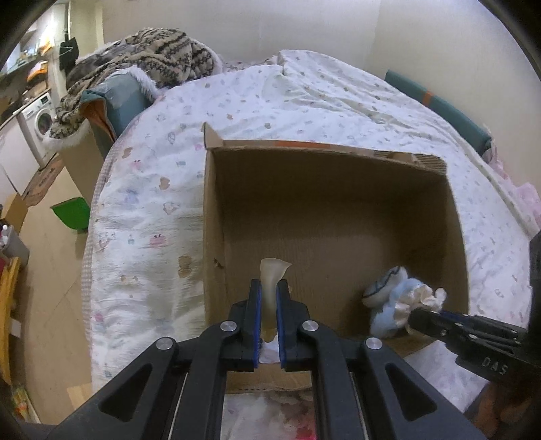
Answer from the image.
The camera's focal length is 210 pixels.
### need distance the open cardboard box at column 325, row 162 to the light blue fluffy toy at column 389, row 305
Give it in mm.
Straight line: 158 mm.

### Give me the direct distance from pixel column 413, row 290 to pixel column 357, row 136. Give it in mm.
roughly 505 mm

### Pixel column 413, row 290 and the light blue fluffy toy at column 389, row 305: which one is nearer to the camera?
The nearer one is pixel column 413, row 290.

### How far does the camera sit from pixel column 130, row 282? Give it in mm.
211 mm from the camera.

### If I'm looking through this camera, how far away is the open cardboard box at column 325, row 162? Give it in mm.
Close to 176 mm.

